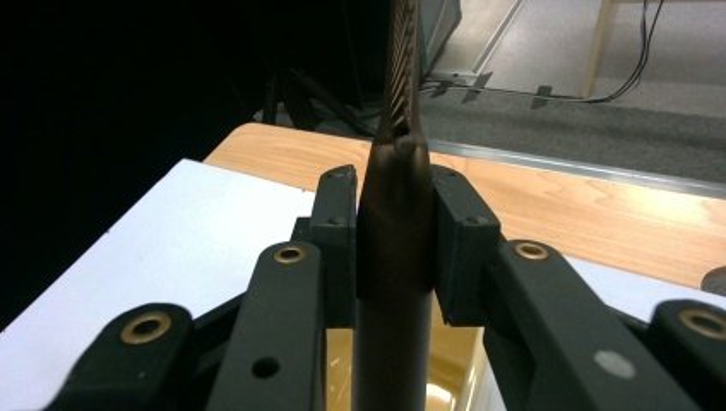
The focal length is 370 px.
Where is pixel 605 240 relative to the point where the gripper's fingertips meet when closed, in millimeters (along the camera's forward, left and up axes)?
(180, -183, -21)

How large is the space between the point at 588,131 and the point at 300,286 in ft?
4.691

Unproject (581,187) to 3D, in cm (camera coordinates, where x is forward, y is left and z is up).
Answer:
(33.0, -19.5, 1.6)

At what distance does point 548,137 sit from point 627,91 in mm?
356

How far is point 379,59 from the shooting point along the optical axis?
1412mm

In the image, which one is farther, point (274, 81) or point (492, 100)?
point (492, 100)

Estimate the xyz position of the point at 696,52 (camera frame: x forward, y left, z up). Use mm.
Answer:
(1356, -1221, 560)

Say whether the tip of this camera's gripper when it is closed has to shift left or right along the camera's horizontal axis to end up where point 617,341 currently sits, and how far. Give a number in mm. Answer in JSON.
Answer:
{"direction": "right", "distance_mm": 27}

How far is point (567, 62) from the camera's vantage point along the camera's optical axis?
1.502 m

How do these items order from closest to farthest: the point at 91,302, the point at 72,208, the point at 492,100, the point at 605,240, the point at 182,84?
the point at 605,240
the point at 91,302
the point at 72,208
the point at 182,84
the point at 492,100

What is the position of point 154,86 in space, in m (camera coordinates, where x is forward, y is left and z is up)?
(0.971, 0.544, 0.312)

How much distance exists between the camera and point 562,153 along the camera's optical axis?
120.8 cm

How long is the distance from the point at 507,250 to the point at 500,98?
1.540 meters

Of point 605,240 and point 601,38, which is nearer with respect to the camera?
point 605,240

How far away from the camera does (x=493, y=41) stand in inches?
68.07

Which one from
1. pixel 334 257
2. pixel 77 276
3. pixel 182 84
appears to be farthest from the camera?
pixel 182 84

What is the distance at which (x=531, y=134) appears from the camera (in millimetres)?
1294

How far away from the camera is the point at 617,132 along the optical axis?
1208 mm

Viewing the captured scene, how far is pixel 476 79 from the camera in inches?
61.97

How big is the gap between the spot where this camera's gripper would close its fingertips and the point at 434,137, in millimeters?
1347

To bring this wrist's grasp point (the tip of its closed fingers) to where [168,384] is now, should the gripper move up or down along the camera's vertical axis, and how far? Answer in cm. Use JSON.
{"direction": "down", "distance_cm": 1.9}

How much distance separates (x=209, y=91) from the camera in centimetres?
114.0

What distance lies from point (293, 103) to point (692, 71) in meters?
1.430

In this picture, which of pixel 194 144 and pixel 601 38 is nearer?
pixel 194 144

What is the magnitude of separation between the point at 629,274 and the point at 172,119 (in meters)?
1.098

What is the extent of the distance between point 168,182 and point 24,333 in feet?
0.644

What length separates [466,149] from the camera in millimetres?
1324
